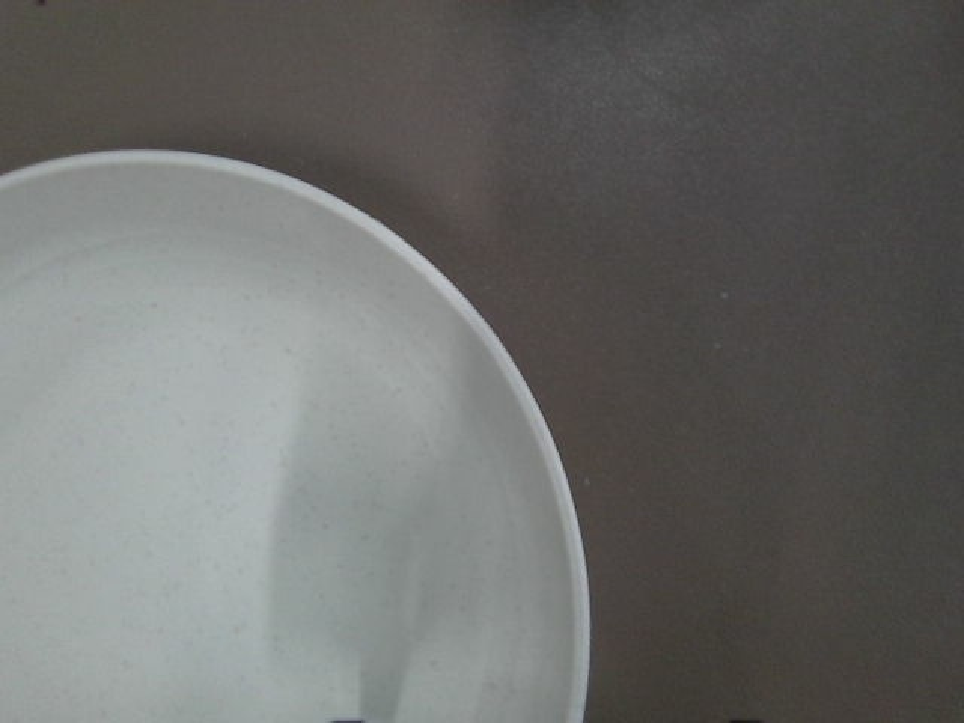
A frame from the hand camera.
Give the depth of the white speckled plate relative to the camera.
About 16.9 centimetres from the camera.
